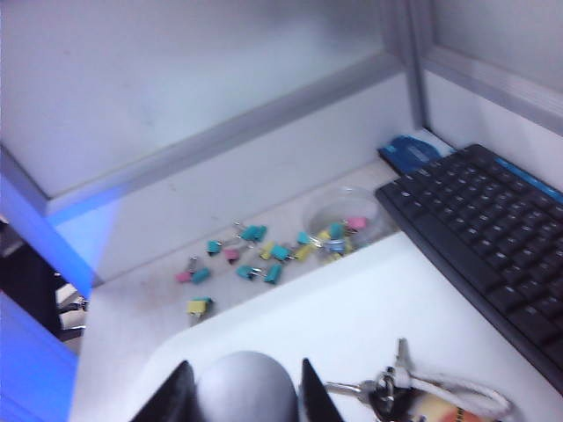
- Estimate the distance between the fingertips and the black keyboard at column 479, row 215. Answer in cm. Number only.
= 36.8
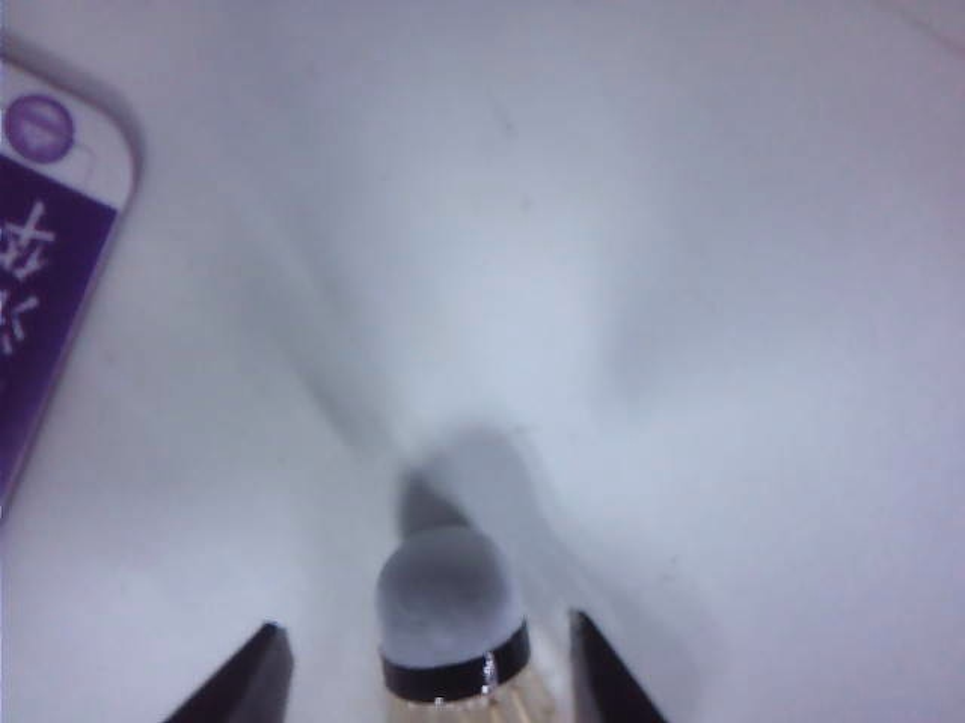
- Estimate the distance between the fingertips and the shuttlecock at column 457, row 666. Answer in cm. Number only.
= 2.1
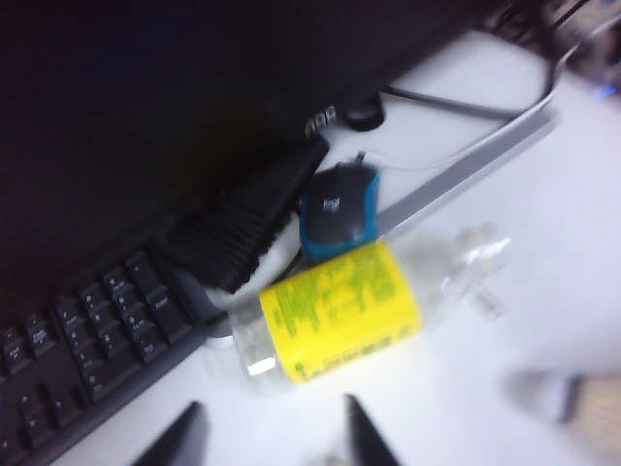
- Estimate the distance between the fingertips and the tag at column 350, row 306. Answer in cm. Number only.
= 15.3
